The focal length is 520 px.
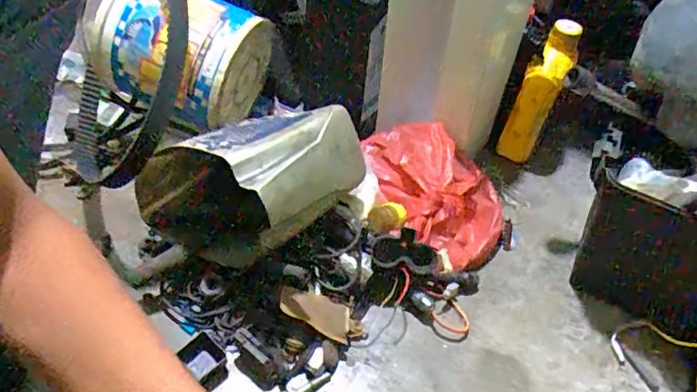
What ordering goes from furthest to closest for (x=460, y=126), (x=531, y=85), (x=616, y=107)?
(x=460, y=126) → (x=531, y=85) → (x=616, y=107)

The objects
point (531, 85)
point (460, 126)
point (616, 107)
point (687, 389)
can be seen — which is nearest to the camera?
point (687, 389)

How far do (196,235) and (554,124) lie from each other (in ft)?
1.904

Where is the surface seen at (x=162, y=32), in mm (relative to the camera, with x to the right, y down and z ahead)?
(-239, -211, 671)

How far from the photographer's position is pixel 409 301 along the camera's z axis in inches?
25.68

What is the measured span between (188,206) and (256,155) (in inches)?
5.19

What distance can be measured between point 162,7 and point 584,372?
692mm

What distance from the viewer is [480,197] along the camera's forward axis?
2.398ft

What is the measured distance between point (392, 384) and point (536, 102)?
49.4 cm

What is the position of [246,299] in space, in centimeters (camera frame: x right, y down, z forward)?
(-12.1, 12.3, 61.9)

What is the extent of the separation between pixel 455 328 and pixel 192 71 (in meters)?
0.464

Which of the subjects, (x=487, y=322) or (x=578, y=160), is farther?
(x=578, y=160)

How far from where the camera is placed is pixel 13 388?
0.547 metres

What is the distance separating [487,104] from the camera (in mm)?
915

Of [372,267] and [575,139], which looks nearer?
[372,267]

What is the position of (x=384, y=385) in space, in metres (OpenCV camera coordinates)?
(0.042, 0.220, 0.606)

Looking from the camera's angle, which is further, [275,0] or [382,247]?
[275,0]

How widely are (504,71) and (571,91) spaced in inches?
4.64

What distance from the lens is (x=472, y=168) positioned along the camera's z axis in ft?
2.481

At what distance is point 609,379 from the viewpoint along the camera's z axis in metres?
0.620

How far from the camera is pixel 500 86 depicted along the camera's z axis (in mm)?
874

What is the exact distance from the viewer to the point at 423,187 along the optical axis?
70.8cm

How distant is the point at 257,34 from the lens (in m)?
0.759
